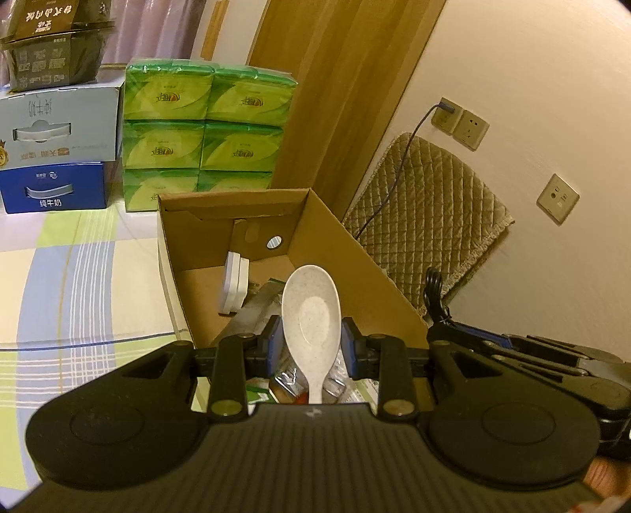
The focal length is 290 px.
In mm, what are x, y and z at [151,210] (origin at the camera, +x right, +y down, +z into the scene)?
(-278, -71, 450)

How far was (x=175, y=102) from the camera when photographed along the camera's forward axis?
35.0cm

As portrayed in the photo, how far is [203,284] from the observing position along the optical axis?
38.5 cm

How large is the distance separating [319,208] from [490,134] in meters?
0.546

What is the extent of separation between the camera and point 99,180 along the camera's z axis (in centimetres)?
37.8

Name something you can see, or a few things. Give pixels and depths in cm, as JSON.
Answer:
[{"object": "checked tablecloth", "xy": [79, 284], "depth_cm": 30.3}, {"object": "white charger block", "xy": [236, 282], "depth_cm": 33.1}, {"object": "open cardboard box", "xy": [347, 257], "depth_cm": 36.4}, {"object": "speckled white spoon", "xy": [312, 316], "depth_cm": 15.9}, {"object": "silvery foil pouch", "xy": [252, 306], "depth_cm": 33.8}]

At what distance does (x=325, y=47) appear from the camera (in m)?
0.586

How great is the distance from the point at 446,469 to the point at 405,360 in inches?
1.78

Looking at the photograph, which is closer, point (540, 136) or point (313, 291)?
point (313, 291)

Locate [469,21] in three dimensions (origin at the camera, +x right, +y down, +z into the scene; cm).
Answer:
(44.5, -65.3, 55.2)

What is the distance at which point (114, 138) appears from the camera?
349mm

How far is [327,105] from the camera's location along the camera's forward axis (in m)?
0.718

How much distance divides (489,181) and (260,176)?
55.8 cm

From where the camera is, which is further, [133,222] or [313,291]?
[133,222]

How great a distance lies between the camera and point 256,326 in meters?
0.301

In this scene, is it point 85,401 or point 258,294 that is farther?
point 258,294

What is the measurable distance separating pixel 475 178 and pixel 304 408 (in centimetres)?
71.9

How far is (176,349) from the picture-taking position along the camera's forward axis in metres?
0.088
